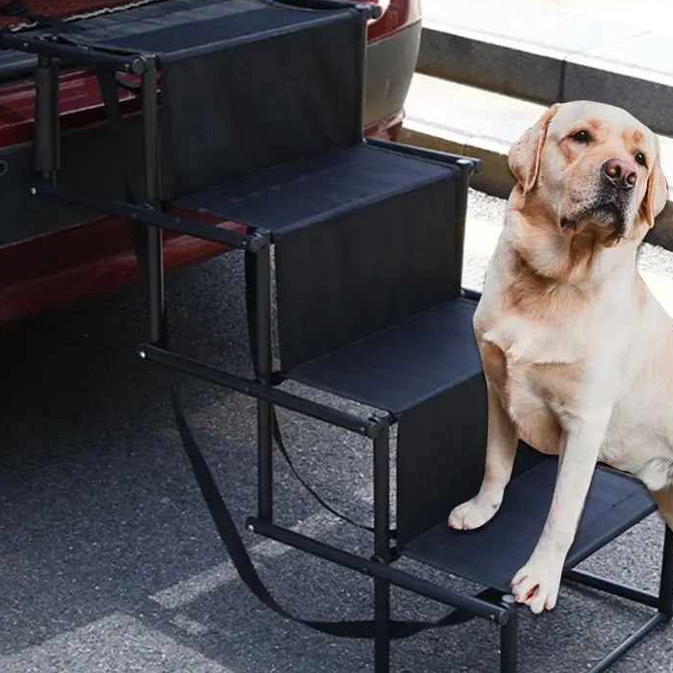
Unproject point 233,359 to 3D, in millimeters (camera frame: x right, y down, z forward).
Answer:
(-251, 56, 4221)

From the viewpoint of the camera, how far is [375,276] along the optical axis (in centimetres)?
305

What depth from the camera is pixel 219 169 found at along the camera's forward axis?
309 centimetres

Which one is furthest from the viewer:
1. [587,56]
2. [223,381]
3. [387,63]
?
[587,56]

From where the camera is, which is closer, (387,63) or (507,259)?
(507,259)

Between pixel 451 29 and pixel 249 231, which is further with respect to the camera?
pixel 451 29

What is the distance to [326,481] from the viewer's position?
370 cm

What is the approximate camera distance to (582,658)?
3.09 metres

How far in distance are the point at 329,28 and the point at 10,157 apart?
645mm

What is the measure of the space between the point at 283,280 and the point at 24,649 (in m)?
0.84

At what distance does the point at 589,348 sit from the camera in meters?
2.62

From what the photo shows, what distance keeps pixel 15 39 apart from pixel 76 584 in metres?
1.03

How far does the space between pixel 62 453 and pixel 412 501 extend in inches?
47.0

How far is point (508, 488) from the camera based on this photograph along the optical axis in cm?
302

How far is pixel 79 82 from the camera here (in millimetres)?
3310

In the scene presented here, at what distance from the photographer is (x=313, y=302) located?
2.92 metres

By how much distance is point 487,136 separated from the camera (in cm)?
549

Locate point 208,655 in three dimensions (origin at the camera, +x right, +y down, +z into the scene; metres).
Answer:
(-0.23, 0.57, 3.09)

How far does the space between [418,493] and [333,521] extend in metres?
0.75

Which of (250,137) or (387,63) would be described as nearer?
(250,137)

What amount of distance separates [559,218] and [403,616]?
100 cm

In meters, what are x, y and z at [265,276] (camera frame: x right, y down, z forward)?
(-0.12, -0.10, 2.82)

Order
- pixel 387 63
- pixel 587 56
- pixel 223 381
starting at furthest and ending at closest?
pixel 587 56 > pixel 387 63 > pixel 223 381
